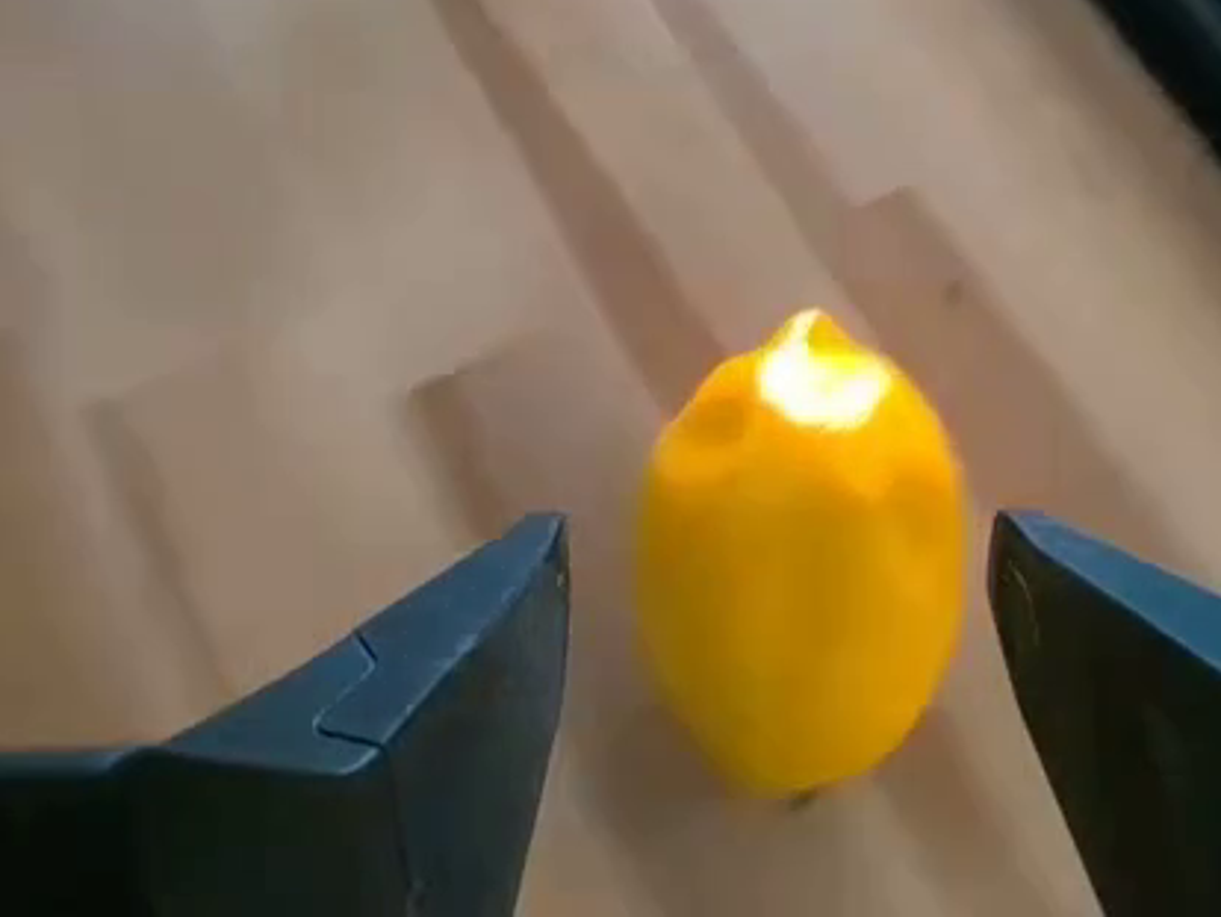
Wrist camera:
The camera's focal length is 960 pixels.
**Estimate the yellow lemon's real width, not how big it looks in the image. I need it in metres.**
0.049

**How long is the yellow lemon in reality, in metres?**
0.071

